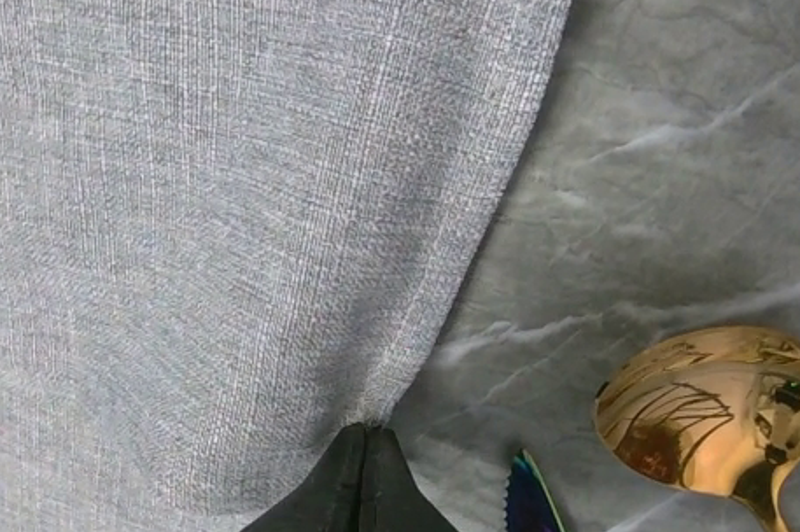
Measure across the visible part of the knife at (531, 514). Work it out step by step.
Real span ≈ 1.2 cm
Endpoints: (507, 525), (554, 505)
Span in the image = √((554 − 507)² + (525 − 505)²) = 51 px
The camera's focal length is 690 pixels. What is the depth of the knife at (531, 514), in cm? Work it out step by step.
Distance = focal length × real span / span in the image = 690 × 1.2 / 51 = 16.2 cm
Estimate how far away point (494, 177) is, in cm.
12.7
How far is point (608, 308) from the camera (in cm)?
13.6
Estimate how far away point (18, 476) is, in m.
0.203
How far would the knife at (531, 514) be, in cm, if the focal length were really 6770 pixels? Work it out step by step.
Distance = focal length × real span / span in the image = 6770 × 1.2 / 51 = 159.3 cm
